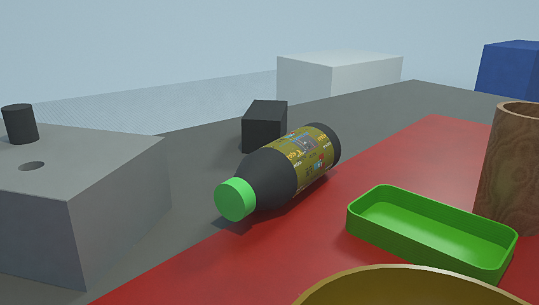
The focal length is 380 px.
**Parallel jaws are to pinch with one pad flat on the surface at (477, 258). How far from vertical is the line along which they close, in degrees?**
0 degrees.

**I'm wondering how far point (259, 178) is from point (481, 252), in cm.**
16.4 cm.

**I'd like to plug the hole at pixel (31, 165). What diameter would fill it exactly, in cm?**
1.5 cm.

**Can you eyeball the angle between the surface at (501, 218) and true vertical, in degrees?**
1 degree.

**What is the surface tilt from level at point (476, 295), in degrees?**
83 degrees.

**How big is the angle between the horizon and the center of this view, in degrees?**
23 degrees.

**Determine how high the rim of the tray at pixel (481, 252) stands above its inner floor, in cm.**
1.6 cm.

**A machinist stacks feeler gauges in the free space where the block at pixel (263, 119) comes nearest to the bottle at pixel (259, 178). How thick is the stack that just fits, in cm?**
2.9 cm.

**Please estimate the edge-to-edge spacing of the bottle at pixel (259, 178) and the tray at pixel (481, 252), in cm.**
4.2 cm.

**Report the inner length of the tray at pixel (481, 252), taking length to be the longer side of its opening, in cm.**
10.1 cm.

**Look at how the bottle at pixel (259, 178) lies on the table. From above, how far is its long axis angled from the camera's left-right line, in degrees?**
55 degrees.

